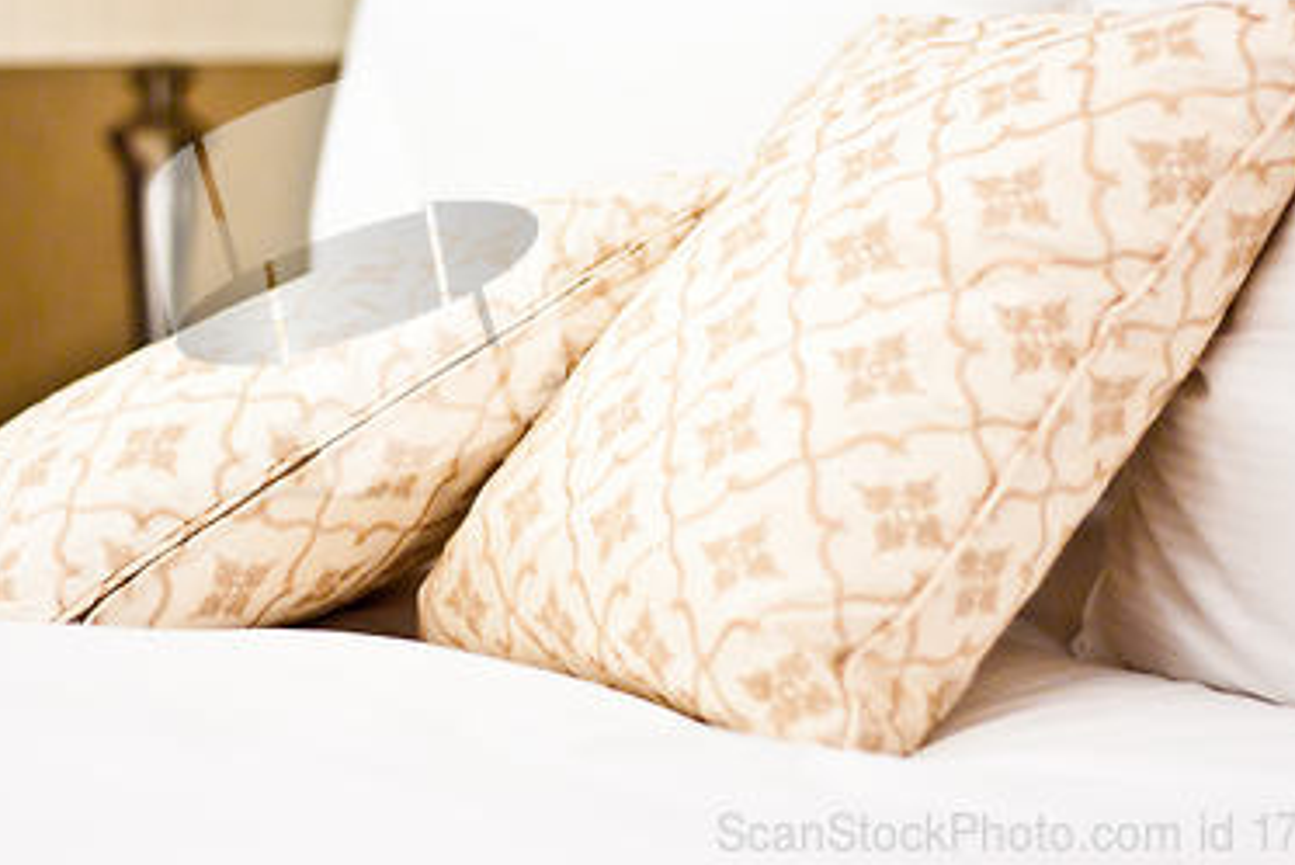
* **measured depth of the lamp base:** 190 centimeters
* **the decorative pillow near 894,366 to the white pillow near 640,22 straight line:** 45 centimeters
* **camera-nearest of the decorative pillow near 894,366 and the white pillow near 640,22:** The decorative pillow
